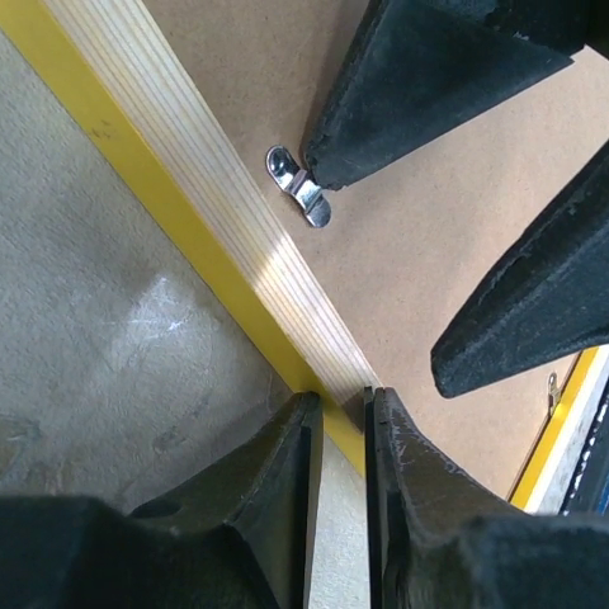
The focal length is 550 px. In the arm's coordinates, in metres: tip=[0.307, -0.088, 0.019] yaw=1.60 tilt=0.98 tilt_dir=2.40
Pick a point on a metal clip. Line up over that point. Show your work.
Metal clip: at (292, 178)
Spot straight below the gripper: (345, 401)
Gap right in the image ~ -0.009 m
Gap up in the image ~ 0.058 m
Image right, in the arm's axes = (cos(yaw), sin(yaw)) = (cos(1.60), sin(1.60)) = (-0.029, 1.000)
Image up, in the arm's axes = (-sin(yaw), cos(yaw)) = (-1.000, -0.029)
Move = gap right * image right + gap up * image up = -0.009 * (-0.029, 1.000) + 0.058 * (-1.000, -0.029) = (-0.058, -0.011) m
New position = tip + move = (0.307, -0.088) + (-0.058, -0.011) = (0.249, -0.099) m
Distance to move = sqrt((-0.058)**2 + (-0.011)**2) = 0.059 m
Lined up before the move (within 0.02 m)? 0.059 >= 0.02, so no
